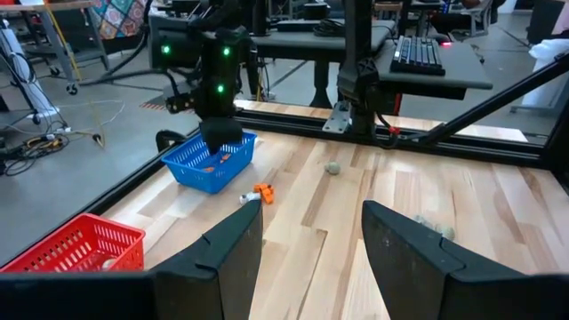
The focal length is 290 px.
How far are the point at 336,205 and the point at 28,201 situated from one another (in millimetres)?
2257

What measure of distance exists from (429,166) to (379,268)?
533 mm

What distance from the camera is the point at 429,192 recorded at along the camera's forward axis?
1.614 ft

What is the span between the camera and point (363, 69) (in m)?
0.555

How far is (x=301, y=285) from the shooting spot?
0.350m

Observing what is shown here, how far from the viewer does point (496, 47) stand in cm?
419.5

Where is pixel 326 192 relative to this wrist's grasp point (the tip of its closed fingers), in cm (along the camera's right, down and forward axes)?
(5.9, 3.3, 39.4)

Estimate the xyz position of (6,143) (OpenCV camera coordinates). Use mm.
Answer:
(-2429, -165, 2470)

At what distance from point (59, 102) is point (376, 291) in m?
4.172

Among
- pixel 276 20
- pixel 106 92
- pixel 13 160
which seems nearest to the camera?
pixel 276 20

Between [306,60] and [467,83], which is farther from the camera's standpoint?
[306,60]

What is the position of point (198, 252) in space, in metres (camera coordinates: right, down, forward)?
(-0.020, 0.021, 0.066)

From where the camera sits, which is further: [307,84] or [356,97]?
[307,84]

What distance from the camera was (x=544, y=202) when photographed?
1.518ft

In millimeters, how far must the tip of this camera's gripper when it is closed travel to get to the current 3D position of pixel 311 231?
328

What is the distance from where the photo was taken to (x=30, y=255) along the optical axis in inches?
13.14

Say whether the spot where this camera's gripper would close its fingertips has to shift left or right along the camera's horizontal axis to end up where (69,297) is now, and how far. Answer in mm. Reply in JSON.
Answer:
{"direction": "left", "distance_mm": 37}

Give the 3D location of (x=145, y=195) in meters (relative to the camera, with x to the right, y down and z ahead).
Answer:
(-0.253, 0.058, 0.511)

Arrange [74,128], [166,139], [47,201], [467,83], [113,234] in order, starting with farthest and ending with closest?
[74,128] → [47,201] → [467,83] → [166,139] → [113,234]

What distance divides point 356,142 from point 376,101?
0.101 metres

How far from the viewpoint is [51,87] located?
12.297 ft

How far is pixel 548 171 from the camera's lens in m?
0.533

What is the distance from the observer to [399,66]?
0.860m

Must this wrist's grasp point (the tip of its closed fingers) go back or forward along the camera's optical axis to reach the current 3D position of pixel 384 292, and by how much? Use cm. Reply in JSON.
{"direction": "back", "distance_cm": 2.2}

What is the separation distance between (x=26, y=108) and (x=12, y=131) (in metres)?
0.427

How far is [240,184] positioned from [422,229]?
466 mm

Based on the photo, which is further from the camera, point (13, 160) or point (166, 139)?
point (13, 160)
